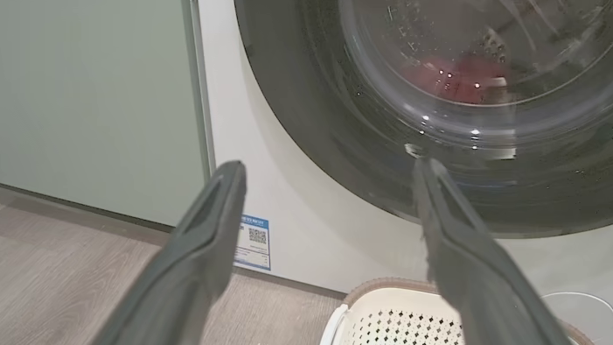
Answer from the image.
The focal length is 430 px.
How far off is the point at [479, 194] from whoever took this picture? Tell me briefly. The scene depth at the point at [479, 194] is 44.8 cm.
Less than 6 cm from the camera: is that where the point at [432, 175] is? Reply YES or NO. NO.
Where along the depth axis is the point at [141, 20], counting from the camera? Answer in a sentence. From the viewpoint of this photo, the point at [141, 20] is 48.0 cm away.
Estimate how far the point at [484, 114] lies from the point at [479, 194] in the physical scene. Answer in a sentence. The distance from the point at [479, 194] to the point at [484, 114] is 8.7 cm.
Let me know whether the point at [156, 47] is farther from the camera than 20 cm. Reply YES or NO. YES.
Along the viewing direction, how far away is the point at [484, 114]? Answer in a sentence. Relative to the camera, the point at [484, 114] sits at a depth of 45.0 cm.
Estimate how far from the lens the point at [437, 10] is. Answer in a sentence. Along the camera's viewing axis, the point at [437, 10] is 40.1 cm out.
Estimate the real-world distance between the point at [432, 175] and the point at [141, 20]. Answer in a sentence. distance from the point at [432, 175] to the point at [141, 20] is roughly 47.2 cm
